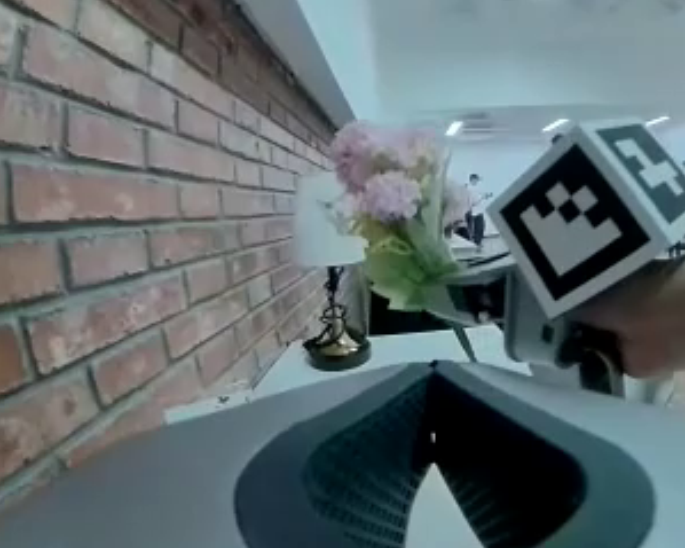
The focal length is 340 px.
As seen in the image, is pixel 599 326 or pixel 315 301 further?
pixel 315 301

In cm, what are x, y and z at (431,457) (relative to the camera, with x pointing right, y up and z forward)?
(2.7, -6.2, 10.9)

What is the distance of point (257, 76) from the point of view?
0.68 meters

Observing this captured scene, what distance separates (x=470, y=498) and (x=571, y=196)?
11.6 cm

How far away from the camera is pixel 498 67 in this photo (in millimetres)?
2790

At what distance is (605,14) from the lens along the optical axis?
7.436ft

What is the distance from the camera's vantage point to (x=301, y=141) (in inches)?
39.42

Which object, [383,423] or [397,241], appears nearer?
[383,423]

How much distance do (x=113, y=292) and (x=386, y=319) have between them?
1.51 metres

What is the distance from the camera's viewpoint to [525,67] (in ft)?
8.92

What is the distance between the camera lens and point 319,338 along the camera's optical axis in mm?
757

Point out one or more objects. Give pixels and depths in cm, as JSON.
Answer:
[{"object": "flowers", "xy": [386, 209], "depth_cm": 23.5}]

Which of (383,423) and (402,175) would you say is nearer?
(383,423)

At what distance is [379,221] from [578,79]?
12.629ft

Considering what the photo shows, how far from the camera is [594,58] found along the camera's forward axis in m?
2.49

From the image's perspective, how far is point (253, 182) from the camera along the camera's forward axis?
2.257 feet

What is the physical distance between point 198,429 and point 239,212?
0.59 meters

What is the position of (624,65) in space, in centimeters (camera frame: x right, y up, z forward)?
(292.0, 215.5, 241.5)
